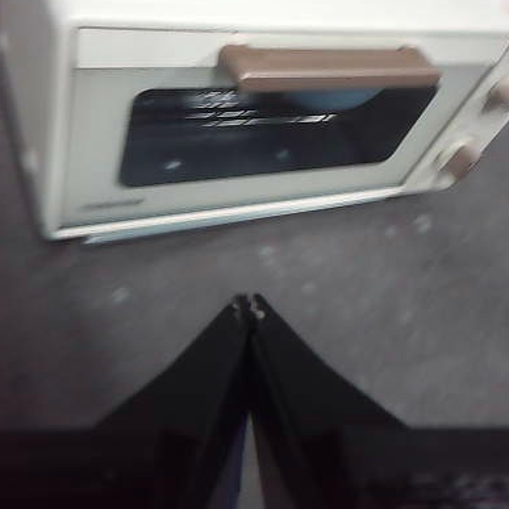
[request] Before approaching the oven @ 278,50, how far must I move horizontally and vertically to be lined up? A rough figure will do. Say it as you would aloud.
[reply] Sixteen millimetres to the right, then thirty millimetres up.
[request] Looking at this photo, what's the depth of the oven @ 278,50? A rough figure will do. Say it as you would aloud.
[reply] Three hundred twenty-five millimetres.
